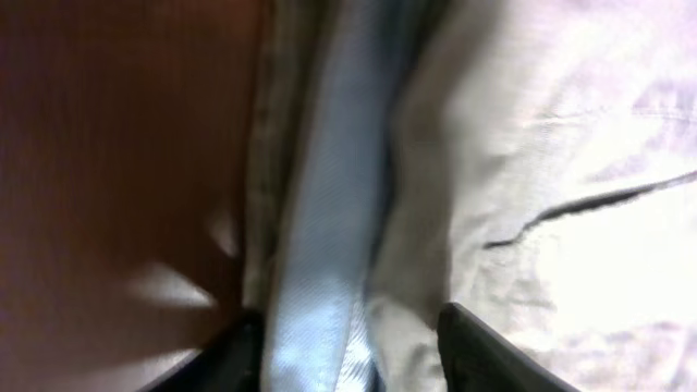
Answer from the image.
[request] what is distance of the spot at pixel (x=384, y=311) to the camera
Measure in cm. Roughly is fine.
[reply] The spot at pixel (x=384, y=311) sits about 10 cm away.
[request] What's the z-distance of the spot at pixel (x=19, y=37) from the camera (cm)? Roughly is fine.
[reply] The spot at pixel (x=19, y=37) sits about 6 cm away.
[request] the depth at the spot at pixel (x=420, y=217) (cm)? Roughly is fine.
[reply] Maybe 10 cm.
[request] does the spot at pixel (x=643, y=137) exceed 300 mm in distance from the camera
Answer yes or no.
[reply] No.
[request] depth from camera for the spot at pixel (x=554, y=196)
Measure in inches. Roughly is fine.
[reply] 5 in or so.
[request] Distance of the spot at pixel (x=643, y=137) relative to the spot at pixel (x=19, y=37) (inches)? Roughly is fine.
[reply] The distance is about 7 in.
